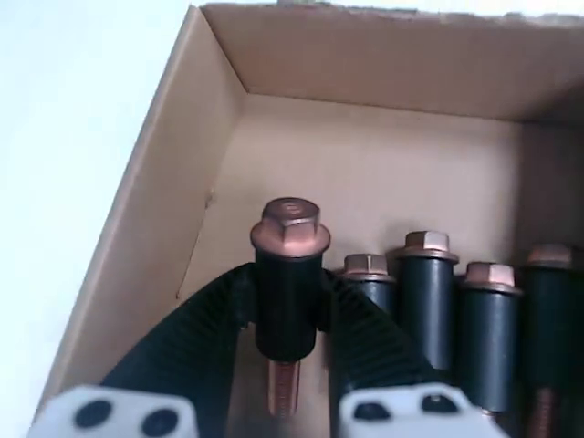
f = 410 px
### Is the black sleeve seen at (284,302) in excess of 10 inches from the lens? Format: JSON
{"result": false}

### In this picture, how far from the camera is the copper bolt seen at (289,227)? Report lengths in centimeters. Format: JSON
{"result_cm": 11.0}

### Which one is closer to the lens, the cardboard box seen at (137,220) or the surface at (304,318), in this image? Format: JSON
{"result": "surface at (304,318)"}

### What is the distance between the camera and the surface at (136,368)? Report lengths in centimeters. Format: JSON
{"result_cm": 8.6}

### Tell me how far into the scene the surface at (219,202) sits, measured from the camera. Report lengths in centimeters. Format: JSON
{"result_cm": 19.4}

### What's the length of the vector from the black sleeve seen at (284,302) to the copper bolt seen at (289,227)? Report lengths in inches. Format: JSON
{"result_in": 1.0}

